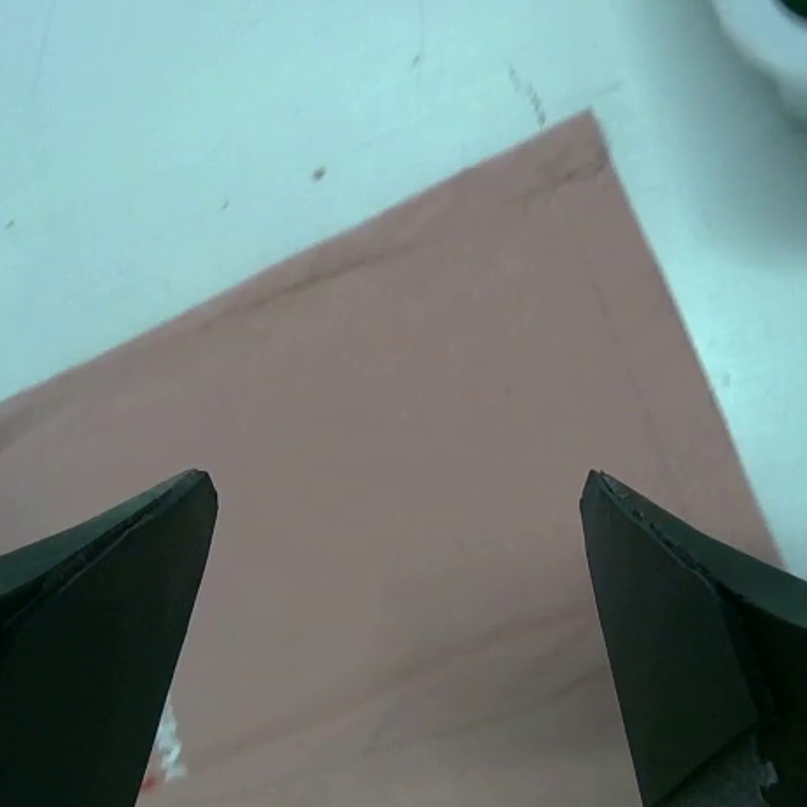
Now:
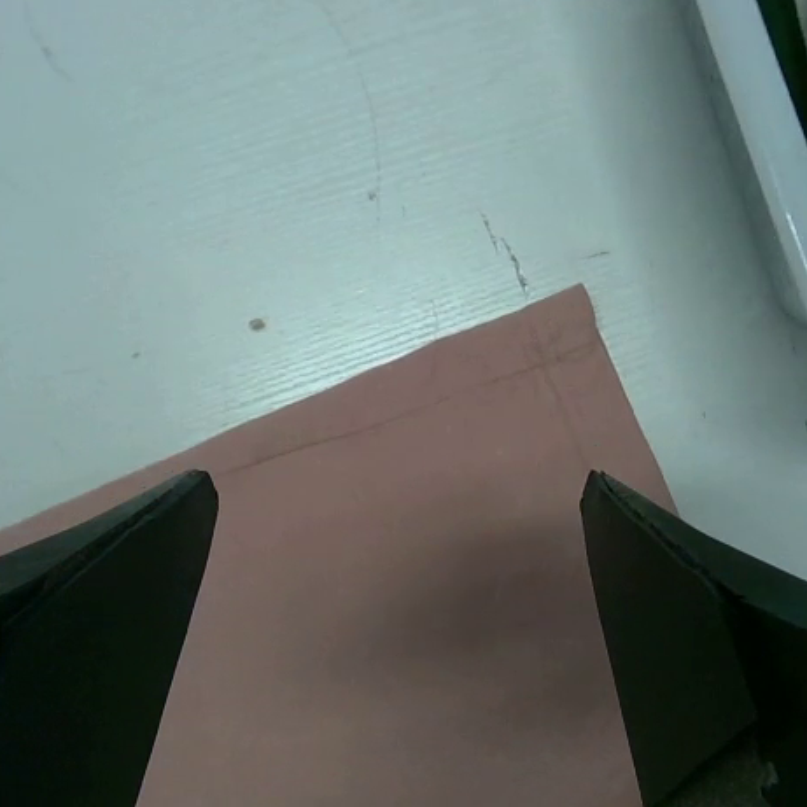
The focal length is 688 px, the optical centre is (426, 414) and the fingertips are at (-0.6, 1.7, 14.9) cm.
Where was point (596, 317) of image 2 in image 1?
[604, 138]
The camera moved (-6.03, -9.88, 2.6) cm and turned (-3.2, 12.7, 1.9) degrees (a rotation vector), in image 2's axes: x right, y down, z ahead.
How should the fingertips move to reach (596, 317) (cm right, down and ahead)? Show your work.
Match in image 1: (604, 138)
Lens distortion: small
Corrected for the turn = (604, 138) rotated by (3.2, -12.7, -1.9) degrees = (440, 98)
Disparity in y = 98 - 317 = -219 px
Pixels from centre = 98 - 414 = -316 px
Depth = (focal length * move down - pixels from centre * move ahead) / disparity = (688 * (-9.88) - (-316) * 2.6) / (-219) = (-6797.44 - (-821.6)) / (-219) = -5975.84 / (-219) = 27.3 cm
Right of the camera = (x - centre x) * depth / focal length = (596 - 426) * 27.3 / 688 = 6.7 cm
Down from the camera = (y - centre y) * depth / focal length = (317 - 414) * 27.3 / 688 = -3.8 cm
Offset = (right, down, depth) - fingertips = (6.7, -3.8, 27.3) - (-0.6, 1.7, 14.9) = (7.3, -5.5, 12.4) cm
Between the fingers? no
